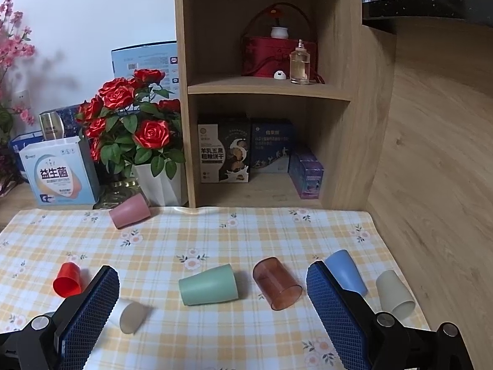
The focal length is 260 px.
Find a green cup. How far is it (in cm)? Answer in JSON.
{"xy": [213, 285], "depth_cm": 45.9}
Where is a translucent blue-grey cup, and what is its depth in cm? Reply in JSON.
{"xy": [340, 263], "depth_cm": 47.4}
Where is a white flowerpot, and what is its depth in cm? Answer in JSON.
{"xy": [162, 191], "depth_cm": 72.6}
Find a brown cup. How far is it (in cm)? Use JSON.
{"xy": [280, 289], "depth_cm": 43.4}
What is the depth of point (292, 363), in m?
0.365
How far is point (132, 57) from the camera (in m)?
0.756
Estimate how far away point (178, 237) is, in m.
0.657
